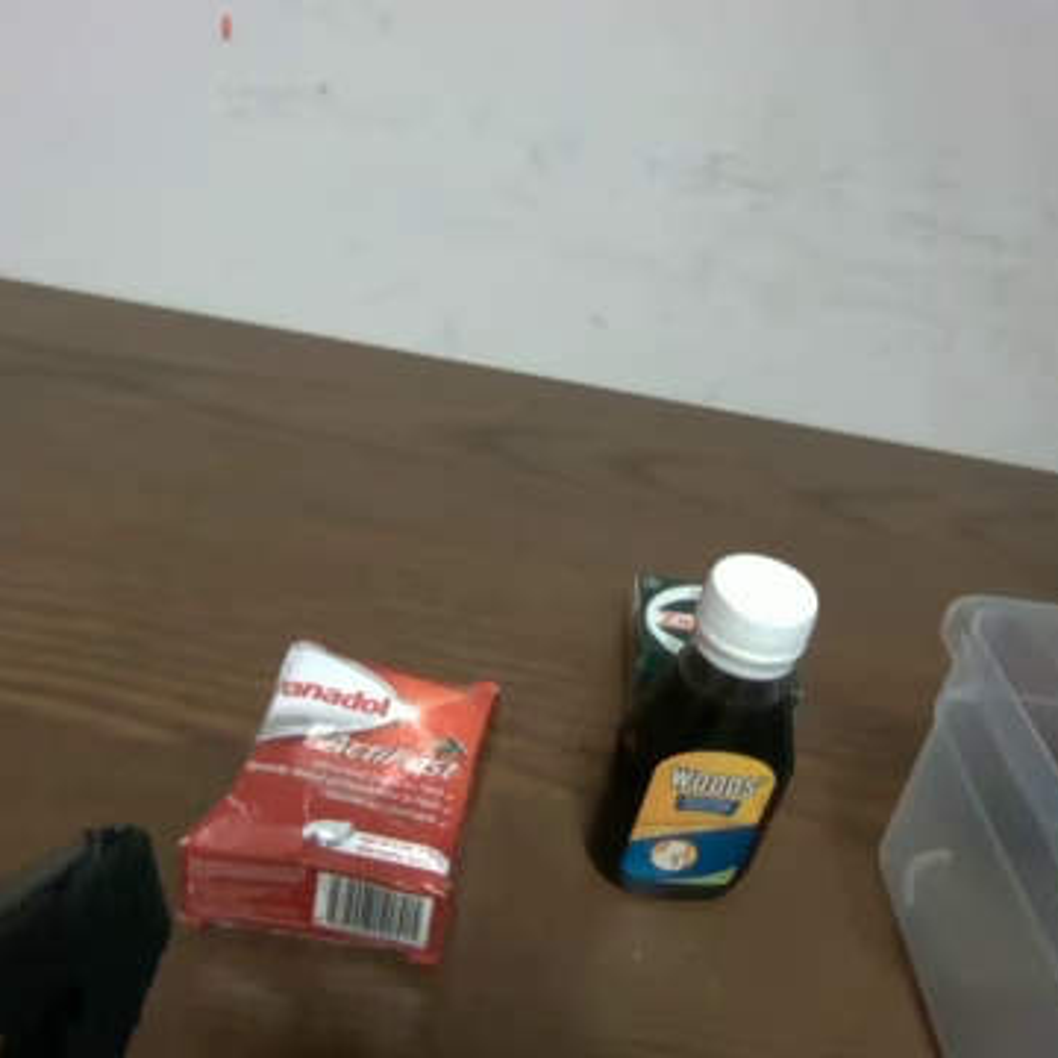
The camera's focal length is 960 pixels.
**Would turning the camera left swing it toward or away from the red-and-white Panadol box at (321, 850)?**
Toward.

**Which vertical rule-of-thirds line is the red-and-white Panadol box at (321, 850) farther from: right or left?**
Right.

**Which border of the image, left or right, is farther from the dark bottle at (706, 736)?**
Left.

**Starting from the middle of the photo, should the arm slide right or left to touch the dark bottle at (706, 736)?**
Right.

